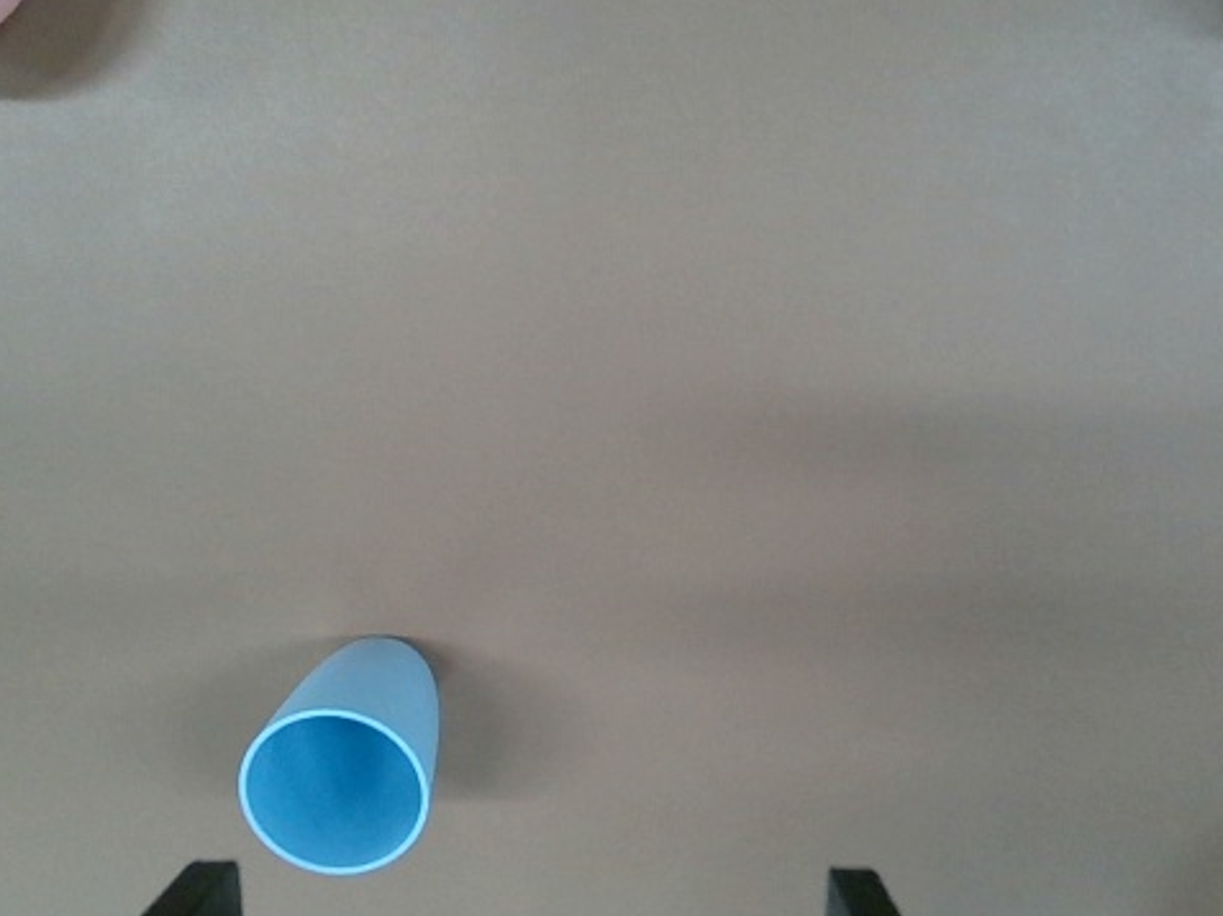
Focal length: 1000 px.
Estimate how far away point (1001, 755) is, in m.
0.53
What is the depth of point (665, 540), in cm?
49.2
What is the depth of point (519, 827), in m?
0.54
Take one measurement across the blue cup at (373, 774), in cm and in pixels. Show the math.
Physical size ≈ 7.7 cm
Endpoints: (285, 702), (426, 817)
Size in pixels = √((426 − 285)² + (817 − 702)²) = 182 px
